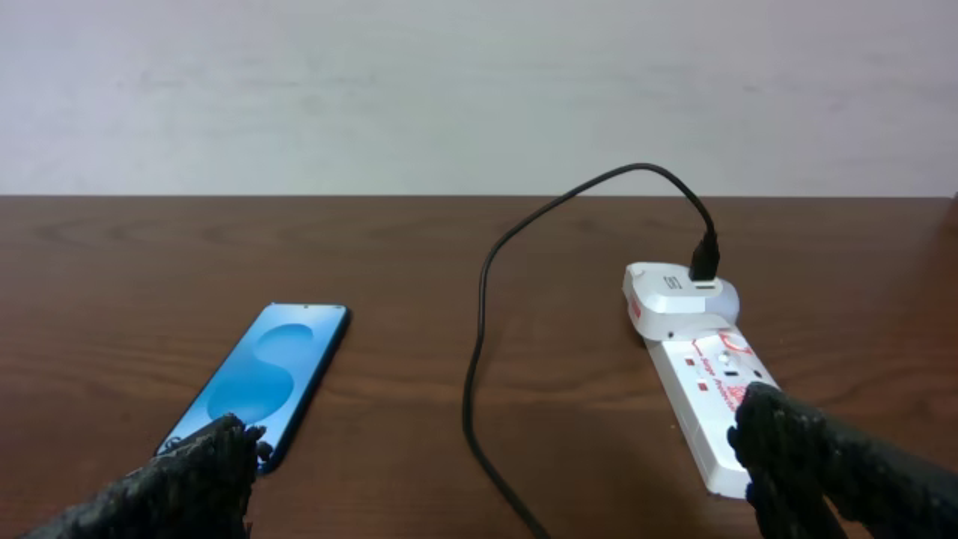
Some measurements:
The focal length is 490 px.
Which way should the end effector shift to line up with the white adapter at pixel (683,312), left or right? Right.
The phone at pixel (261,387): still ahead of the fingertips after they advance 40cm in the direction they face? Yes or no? No.
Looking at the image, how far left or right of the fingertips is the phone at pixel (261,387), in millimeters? Left by 145mm.
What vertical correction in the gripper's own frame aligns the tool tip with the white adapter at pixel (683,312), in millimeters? Down by 89mm.
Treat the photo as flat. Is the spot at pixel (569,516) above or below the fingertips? Below.
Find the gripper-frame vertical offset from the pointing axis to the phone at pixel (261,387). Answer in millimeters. Down by 138mm.
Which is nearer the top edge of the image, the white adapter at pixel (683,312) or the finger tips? The white adapter at pixel (683,312).
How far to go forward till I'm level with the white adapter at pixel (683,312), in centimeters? 20.9cm.
